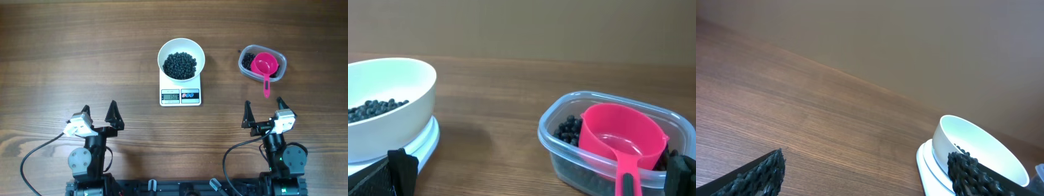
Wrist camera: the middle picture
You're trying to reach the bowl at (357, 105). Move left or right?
left
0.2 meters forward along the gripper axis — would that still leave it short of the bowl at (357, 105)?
yes
